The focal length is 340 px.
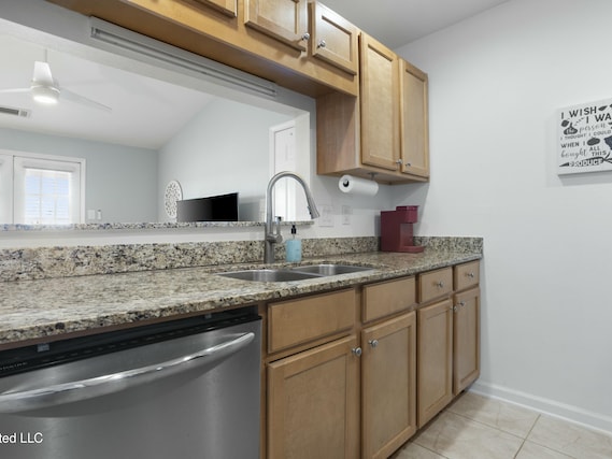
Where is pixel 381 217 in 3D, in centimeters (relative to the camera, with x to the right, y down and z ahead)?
(55, -9, 252)

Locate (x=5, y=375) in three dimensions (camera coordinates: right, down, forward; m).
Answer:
(-0.51, 0.25, 0.55)

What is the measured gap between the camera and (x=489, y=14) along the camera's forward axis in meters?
2.20

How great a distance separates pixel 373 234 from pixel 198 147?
3143 millimetres

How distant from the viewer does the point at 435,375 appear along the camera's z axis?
68.2 inches

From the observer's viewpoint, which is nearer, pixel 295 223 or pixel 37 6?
pixel 37 6

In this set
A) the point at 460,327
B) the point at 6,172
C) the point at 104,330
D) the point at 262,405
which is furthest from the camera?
the point at 6,172

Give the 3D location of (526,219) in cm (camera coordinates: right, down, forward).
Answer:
(131, -6, 207)

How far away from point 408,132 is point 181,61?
4.75ft

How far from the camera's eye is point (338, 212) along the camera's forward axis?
7.27 ft

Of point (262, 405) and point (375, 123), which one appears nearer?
point (262, 405)

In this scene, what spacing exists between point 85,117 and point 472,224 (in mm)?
4690

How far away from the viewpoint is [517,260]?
2108mm

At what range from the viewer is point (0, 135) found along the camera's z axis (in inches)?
163

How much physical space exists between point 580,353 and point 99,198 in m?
5.67

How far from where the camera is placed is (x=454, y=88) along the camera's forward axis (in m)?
2.35

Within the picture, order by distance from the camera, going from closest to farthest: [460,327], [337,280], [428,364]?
[337,280] → [428,364] → [460,327]

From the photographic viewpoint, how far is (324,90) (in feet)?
6.13

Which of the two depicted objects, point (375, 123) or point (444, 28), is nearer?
point (375, 123)

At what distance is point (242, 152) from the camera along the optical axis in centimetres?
375

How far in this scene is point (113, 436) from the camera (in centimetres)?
66

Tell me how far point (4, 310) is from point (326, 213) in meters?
1.67

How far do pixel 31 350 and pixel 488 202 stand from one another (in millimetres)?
2356
